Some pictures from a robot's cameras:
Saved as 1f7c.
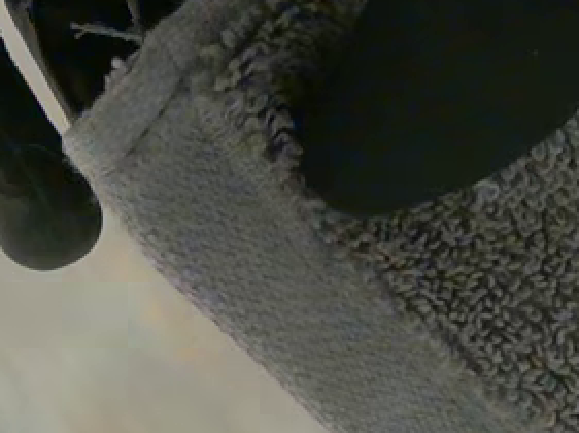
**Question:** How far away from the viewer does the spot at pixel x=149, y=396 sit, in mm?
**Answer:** Approximately 543 millimeters.

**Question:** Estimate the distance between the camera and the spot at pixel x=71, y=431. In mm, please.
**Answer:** Approximately 541 millimeters.

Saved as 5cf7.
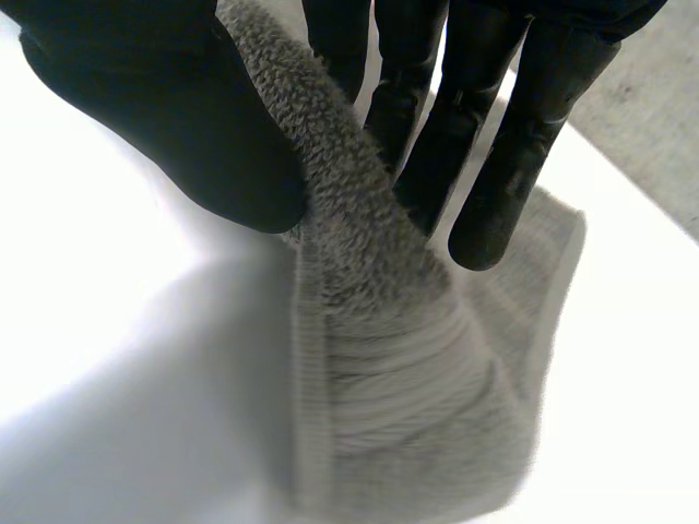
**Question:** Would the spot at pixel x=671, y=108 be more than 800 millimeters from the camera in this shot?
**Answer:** No.

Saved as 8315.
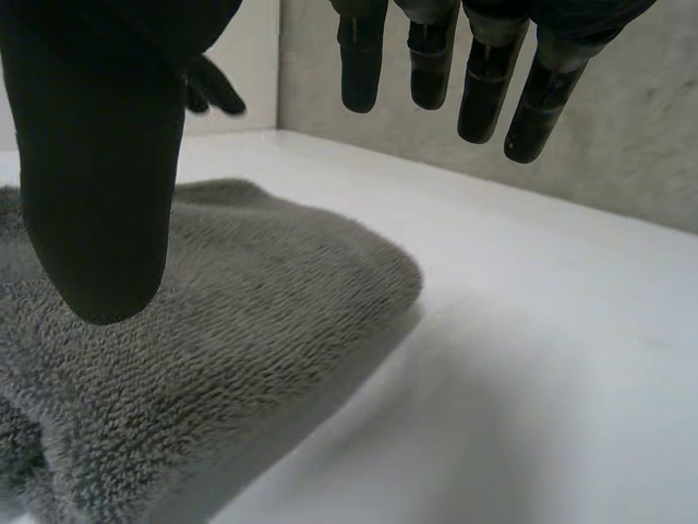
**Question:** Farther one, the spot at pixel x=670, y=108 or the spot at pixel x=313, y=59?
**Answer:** The spot at pixel x=313, y=59.

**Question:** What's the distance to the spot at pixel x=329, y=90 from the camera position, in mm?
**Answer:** Approximately 843 millimeters.

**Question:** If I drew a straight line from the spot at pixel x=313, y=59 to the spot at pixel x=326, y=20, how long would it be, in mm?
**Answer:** Approximately 75 millimeters.

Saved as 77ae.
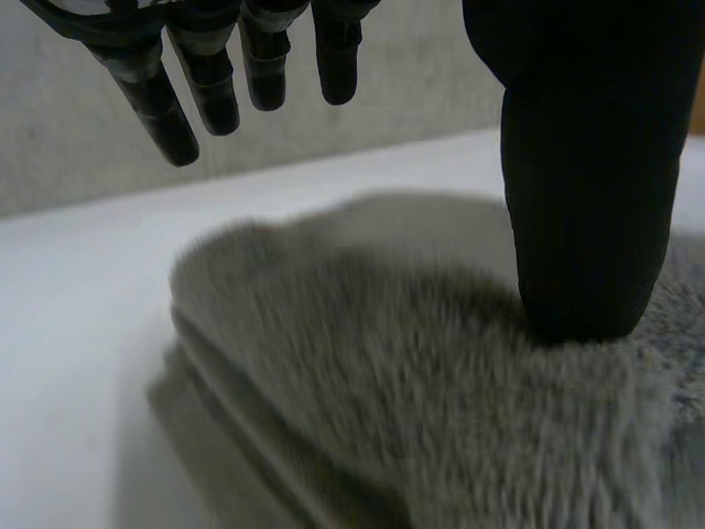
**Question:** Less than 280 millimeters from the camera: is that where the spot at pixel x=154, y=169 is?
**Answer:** No.

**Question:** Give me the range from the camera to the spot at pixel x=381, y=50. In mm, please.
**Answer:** Approximately 720 millimeters.

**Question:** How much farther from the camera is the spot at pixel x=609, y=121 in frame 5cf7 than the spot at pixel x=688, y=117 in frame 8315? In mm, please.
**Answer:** 96 millimeters.

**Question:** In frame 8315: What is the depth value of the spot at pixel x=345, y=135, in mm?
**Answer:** Approximately 844 millimeters.

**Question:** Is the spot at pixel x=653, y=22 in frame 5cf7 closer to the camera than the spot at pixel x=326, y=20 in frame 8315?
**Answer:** Yes.

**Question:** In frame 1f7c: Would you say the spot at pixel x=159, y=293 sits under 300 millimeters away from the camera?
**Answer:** No.

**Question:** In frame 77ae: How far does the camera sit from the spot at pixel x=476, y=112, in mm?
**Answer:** Approximately 850 millimeters.

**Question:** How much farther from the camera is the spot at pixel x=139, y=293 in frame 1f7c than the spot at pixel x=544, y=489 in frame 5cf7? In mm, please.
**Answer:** 269 millimeters.

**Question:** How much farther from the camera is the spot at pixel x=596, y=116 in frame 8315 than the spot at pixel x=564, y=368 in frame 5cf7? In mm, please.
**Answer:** 215 millimeters.

